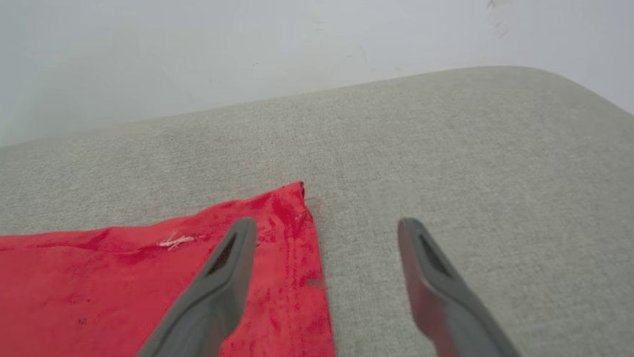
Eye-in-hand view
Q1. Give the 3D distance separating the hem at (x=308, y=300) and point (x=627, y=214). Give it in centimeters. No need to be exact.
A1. 18 cm

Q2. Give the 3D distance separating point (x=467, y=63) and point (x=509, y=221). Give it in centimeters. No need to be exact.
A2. 45 cm

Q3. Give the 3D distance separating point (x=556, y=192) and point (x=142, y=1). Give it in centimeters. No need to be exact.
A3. 52 cm

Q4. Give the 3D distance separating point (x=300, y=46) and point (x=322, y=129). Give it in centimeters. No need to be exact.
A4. 29 cm

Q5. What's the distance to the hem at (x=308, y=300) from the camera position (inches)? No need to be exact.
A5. 6 in

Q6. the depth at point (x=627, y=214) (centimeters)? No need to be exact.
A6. 19 cm

